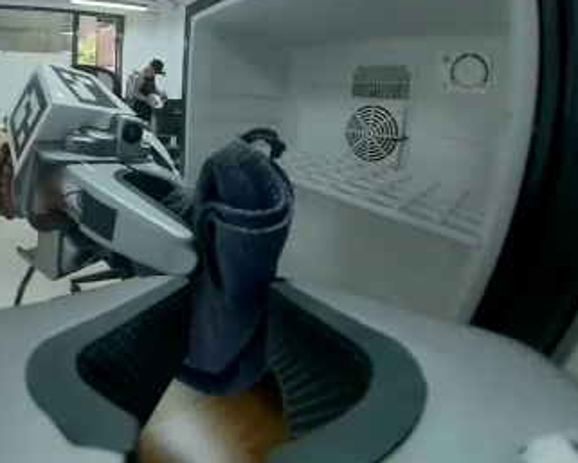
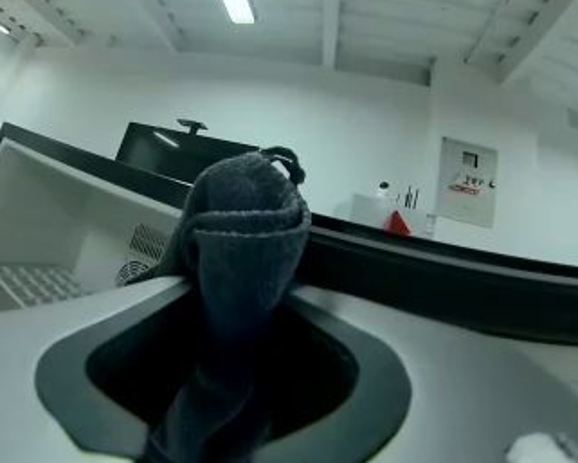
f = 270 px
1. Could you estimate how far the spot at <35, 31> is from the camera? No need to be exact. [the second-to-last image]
2.2 m
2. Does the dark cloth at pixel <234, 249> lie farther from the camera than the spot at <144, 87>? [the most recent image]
nope
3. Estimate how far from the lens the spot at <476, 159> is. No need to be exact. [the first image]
0.3 m
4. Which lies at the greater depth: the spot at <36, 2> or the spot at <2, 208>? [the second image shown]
the spot at <36, 2>
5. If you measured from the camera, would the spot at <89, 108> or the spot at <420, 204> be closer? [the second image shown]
the spot at <420, 204>
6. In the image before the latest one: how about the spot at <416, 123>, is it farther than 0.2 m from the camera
yep
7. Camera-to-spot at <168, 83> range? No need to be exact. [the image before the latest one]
3.6 m
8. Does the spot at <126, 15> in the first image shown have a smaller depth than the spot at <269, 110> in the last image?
nope
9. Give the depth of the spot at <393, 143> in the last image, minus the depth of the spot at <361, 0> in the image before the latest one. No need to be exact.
1.9 m
